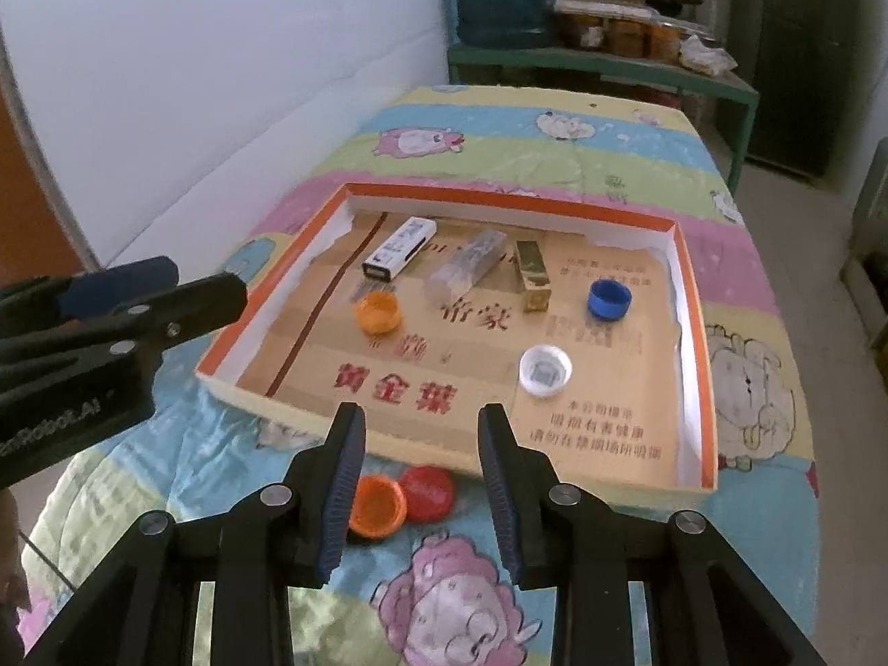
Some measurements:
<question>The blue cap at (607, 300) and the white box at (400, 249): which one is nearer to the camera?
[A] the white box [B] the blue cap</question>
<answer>[B]</answer>
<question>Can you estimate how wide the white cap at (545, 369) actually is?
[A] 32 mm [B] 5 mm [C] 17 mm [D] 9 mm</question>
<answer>[A]</answer>
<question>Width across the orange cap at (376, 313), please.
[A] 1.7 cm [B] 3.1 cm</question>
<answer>[B]</answer>
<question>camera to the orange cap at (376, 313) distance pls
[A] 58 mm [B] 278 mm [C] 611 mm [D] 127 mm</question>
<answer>[B]</answer>
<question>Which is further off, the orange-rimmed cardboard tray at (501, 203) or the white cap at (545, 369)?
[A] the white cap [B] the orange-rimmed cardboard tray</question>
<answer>[B]</answer>
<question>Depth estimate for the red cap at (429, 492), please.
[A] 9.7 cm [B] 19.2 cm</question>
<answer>[B]</answer>
